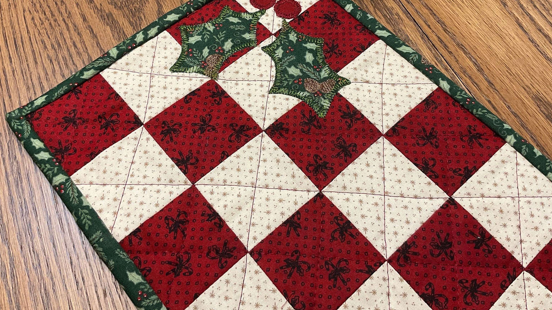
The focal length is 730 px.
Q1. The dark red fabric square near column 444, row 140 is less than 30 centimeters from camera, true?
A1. No

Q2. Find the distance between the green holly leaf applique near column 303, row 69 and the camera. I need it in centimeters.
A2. 57.3 centimeters

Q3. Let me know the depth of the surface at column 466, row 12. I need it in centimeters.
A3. 60.2 centimeters

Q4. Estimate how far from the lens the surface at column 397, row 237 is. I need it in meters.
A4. 0.507 meters

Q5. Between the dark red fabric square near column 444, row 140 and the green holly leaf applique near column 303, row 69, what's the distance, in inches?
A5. 4.7 inches

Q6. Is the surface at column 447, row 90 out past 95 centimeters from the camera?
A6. No

